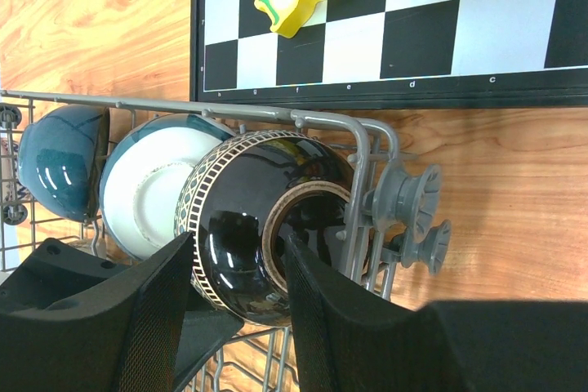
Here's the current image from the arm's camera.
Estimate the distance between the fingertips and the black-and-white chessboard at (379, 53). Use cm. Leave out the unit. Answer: 13.1
